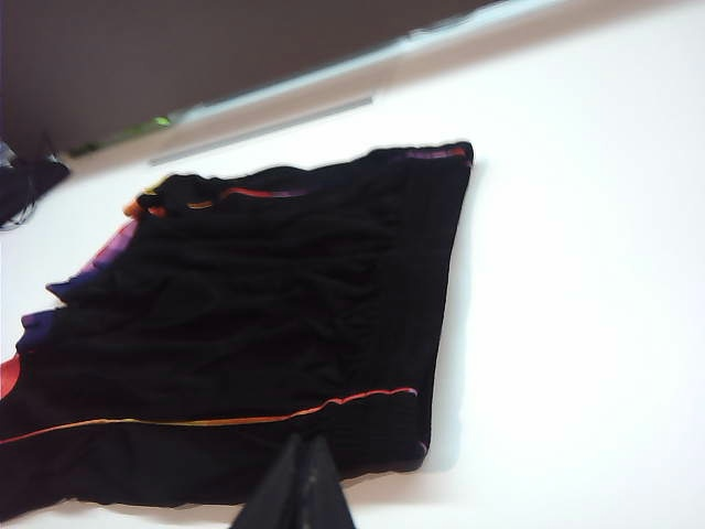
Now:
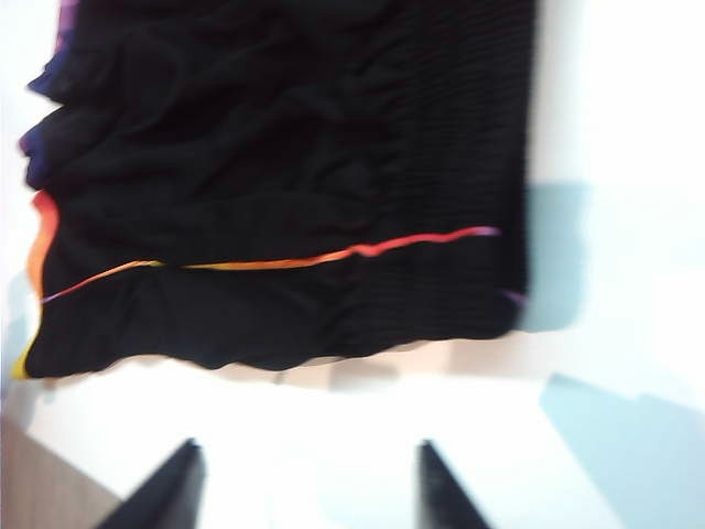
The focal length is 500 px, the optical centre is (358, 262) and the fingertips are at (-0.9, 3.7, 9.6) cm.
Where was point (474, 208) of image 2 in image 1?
[409, 380]
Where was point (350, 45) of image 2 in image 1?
[345, 305]
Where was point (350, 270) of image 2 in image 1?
[319, 419]
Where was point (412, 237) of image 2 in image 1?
[370, 392]
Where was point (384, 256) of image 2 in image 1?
[350, 404]
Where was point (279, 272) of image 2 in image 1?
[253, 426]
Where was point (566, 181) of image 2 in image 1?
[456, 390]
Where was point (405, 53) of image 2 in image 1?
[376, 313]
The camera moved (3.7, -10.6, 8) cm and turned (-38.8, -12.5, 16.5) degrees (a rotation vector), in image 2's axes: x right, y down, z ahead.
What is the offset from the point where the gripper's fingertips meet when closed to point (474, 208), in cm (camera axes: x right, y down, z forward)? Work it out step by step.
Same point in image 1: (409, 380)
Lens distortion: small
With the camera's turn undone = (409, 380) rotated by (38.8, 12.5, -16.5) degrees = (518, -19)
Shift in y = -19 − 208 = -227 px
Pixels from centre = -19 − 262 = -281 px
Depth = (focal length × move down − pixels from centre × move ahead) ÷ shift = (500 × (-10.6) − (-281) × 8) ÷ (-227) = (-5300 − (-2248)) ÷ (-227) = -3052 ÷ (-227) = 13.4 cm
Right of the camera = (x − centre x) × depth ÷ focal length = (474 − 358) × 13.4 ÷ 500 = 3.1 cm
Down from the camera = (y − centre y) × depth ÷ focal length = (208 − 262) × 13.4 ÷ 500 = -1.4 cm
Offset = (right, down, depth) − fingertips = (3.1, -1.4, 13.4) − (-0.9, 3.7, 9.6) = (4.0, -5.1, 3.8) cm
Would the fingertips close on that exact spot? no
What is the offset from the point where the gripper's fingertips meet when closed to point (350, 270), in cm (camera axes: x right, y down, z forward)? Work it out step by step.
Same point in image 1: (319, 419)
Lens distortion: small
With the camera's turn undone = (319, 419) rotated by (38.8, 12.5, -16.5) degrees = (428, 57)
Shift in y = 57 − 270 = -213 px
Pixels from centre = 57 − 262 = -205 px
Depth = (focal length × move down − pixels from centre × move ahead) ÷ shift = (500 × (-10.6) − (-205) × 8) ÷ (-213) = (-5300 − (-1640)) ÷ (-213) = -3660 ÷ (-213) = 17.2 cm
Right of the camera = (x − centre x) × depth ÷ focal length = (350 − 358) × 17.2 ÷ 500 = -0.3 cm
Down from the camera = (y − centre y) × depth ÷ focal length = (270 − 262) × 17.2 ÷ 500 = 0.3 cm
Offset = (right, down, depth) − fingertips = (-0.3, 0.3, 17.2) − (-0.9, 3.7, 9.6) = (0.6, -3.4, 7.6) cm
Would the fingertips close on that exact spot? no
